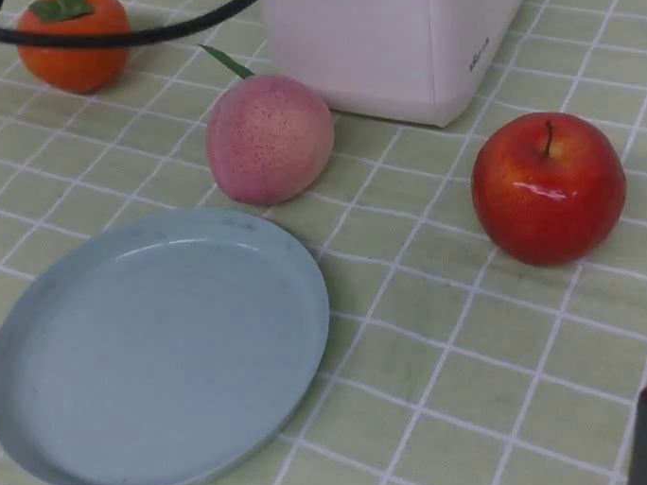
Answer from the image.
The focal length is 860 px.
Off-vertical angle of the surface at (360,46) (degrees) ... 0
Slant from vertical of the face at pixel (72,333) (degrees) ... 89
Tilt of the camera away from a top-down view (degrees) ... 44
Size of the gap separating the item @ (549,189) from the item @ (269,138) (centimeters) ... 10.1
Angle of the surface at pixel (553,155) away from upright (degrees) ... 81
